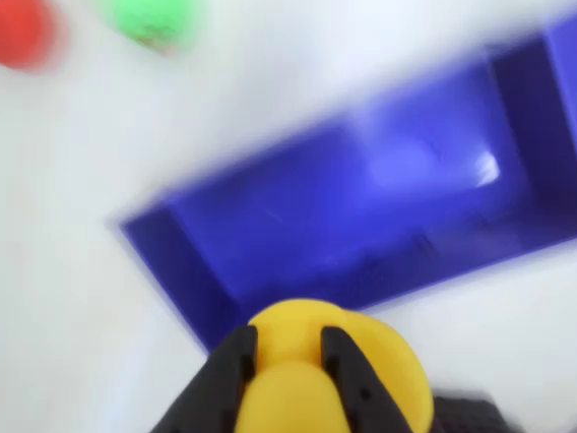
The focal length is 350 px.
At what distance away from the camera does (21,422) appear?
0.260m

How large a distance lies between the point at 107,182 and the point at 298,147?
5.20 inches

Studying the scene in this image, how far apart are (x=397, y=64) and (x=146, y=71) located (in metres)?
0.156

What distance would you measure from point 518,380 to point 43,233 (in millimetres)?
344

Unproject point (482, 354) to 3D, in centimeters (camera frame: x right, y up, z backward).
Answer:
(12.8, -9.2, -24.6)

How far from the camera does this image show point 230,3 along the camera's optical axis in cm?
22.0

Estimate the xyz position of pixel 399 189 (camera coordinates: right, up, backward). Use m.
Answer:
(0.069, 0.017, -0.231)

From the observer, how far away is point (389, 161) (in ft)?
0.751

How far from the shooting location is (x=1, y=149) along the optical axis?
9.00 inches

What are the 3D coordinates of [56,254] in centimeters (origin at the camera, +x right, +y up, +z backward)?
(-16.8, -2.7, -24.0)

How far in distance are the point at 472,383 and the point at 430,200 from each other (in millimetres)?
129

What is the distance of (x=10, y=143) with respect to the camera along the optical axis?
8.99 inches

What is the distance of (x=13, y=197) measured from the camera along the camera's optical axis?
233 mm

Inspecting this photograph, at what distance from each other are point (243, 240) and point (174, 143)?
79mm

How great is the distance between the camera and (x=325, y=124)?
0.744 ft

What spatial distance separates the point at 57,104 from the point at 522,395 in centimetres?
36.9

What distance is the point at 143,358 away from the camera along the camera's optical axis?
25.2cm

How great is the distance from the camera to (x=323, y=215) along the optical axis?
23.4cm
